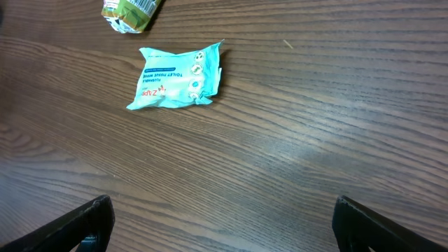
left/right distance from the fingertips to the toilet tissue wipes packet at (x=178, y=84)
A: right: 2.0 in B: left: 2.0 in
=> B
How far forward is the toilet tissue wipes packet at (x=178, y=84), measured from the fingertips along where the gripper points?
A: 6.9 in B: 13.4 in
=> A
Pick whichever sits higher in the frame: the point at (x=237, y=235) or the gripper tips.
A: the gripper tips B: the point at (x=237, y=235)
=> A
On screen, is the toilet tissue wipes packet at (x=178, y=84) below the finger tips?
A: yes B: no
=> B
